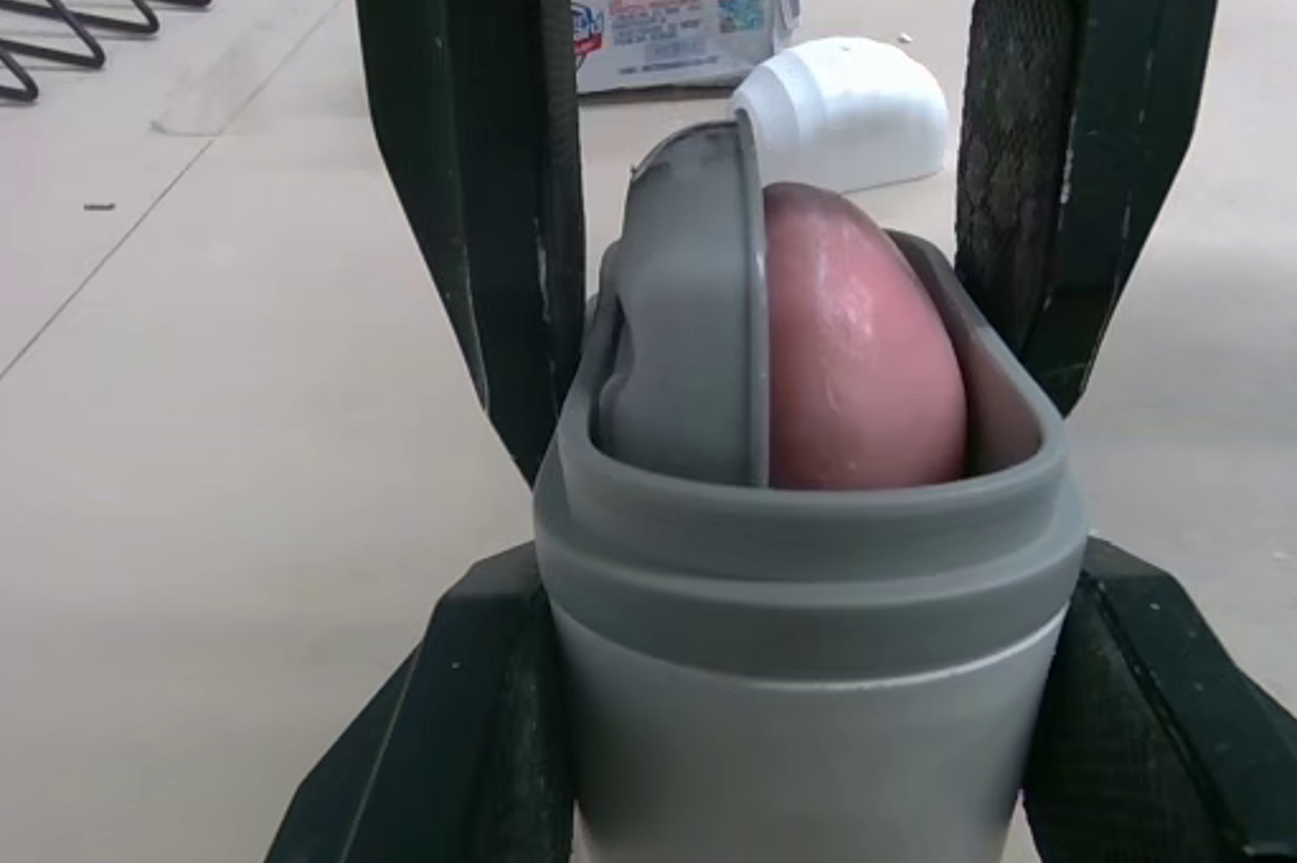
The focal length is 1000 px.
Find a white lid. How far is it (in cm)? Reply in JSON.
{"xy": [846, 110], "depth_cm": 27.7}
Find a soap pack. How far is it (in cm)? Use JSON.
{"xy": [661, 1], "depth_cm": 31.3}
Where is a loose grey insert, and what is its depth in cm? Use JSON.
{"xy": [681, 318], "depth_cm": 7.0}
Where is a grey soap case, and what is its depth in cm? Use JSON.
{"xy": [810, 851], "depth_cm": 7.3}
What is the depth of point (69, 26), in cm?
34.8
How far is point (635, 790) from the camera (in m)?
0.075
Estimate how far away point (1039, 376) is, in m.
0.084
